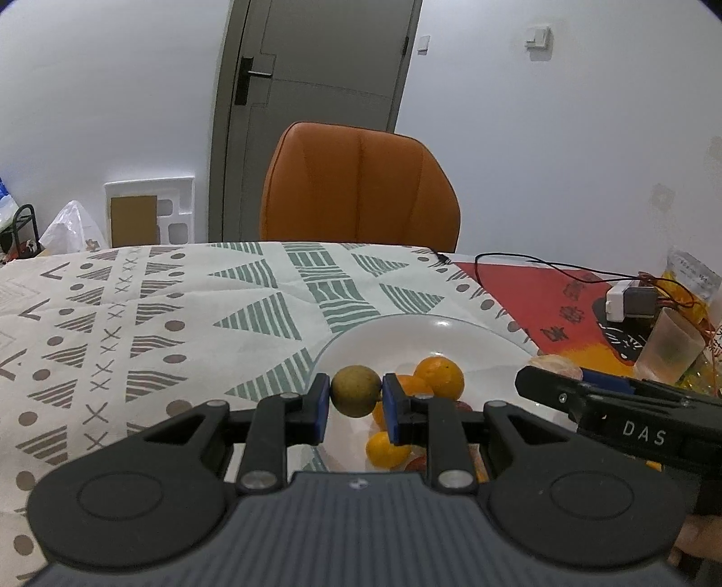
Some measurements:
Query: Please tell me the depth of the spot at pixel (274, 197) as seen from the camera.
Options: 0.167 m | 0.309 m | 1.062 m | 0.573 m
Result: 0.573 m
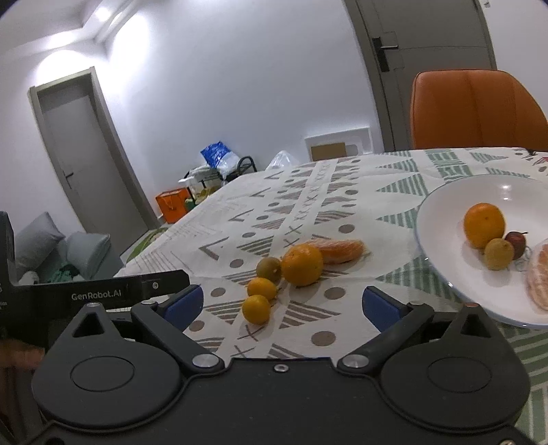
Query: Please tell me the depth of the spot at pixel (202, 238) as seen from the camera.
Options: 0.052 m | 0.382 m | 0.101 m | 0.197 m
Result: 0.382 m
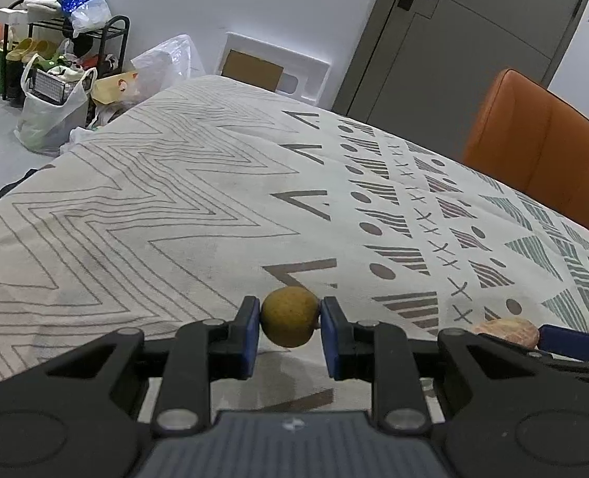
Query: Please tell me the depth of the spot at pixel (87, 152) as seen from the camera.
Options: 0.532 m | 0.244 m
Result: 0.244 m
